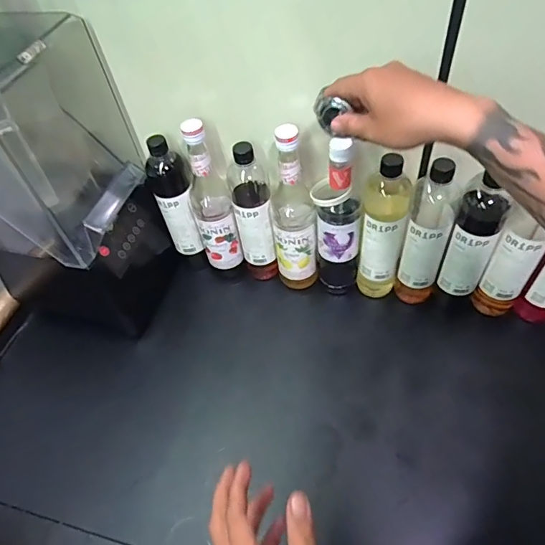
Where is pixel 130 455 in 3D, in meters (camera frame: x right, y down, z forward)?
(-0.224, 0.288, 0.679)

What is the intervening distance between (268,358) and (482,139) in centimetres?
53.2

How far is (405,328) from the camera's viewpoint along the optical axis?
2.489 ft

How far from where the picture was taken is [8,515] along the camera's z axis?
613mm

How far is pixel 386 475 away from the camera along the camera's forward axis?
0.60m

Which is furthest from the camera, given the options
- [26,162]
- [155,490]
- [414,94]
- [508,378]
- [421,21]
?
[508,378]

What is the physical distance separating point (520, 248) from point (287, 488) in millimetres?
462

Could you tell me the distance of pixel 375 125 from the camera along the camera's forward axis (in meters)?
0.40

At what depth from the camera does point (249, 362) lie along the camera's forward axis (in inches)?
30.42

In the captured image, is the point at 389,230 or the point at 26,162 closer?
the point at 26,162

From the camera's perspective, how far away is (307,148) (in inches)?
25.54

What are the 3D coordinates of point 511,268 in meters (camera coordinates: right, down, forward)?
(0.359, -0.006, 0.650)

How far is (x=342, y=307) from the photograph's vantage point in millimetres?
794

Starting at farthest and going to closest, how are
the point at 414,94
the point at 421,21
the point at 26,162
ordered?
the point at 26,162
the point at 421,21
the point at 414,94

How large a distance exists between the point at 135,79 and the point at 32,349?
525 millimetres

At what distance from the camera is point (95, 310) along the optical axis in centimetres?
80.2

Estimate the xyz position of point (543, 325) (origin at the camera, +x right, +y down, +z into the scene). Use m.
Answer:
(0.455, 0.088, 0.724)

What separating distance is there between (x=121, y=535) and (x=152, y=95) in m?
0.62

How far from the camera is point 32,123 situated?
2.113ft

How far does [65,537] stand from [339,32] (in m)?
0.74

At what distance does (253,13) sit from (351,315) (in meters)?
0.50

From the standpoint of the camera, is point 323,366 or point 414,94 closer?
point 414,94
